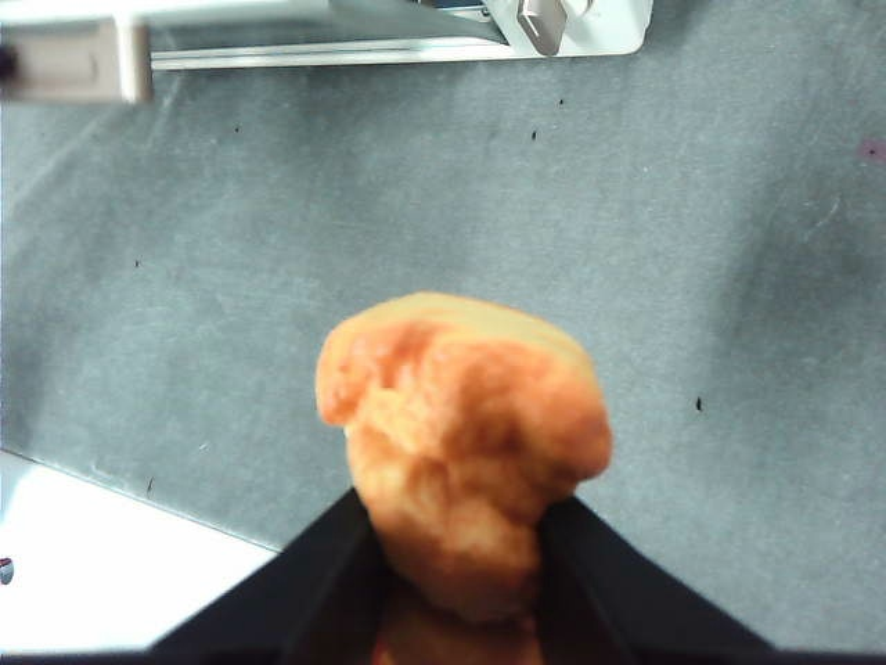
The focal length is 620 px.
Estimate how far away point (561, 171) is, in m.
0.331
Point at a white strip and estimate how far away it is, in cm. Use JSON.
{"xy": [83, 570], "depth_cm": 43.3}
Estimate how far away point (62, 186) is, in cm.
50.6
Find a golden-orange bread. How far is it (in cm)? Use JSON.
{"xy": [463, 417], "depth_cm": 8.7}
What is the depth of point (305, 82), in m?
0.413
